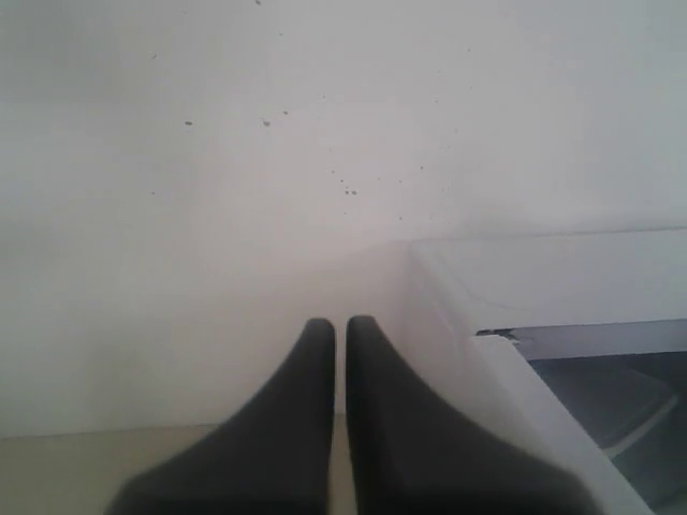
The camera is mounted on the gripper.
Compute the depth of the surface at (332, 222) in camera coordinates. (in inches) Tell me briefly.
The surface at (332, 222) sits 25.6 inches from the camera.
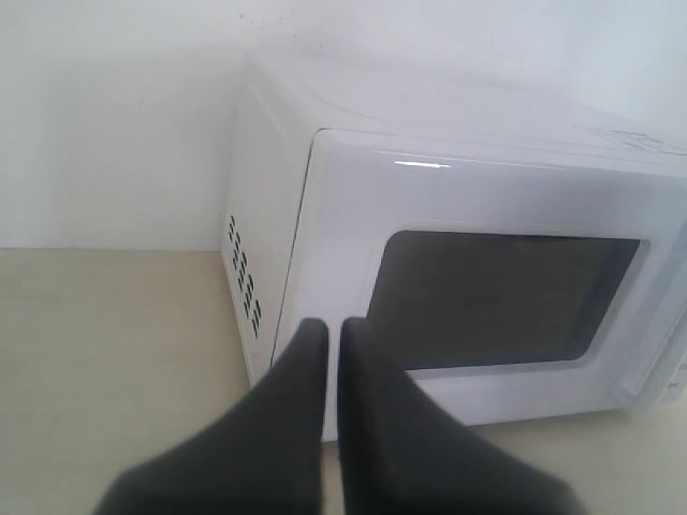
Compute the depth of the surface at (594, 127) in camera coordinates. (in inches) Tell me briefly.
The surface at (594, 127) sits 18.3 inches from the camera.
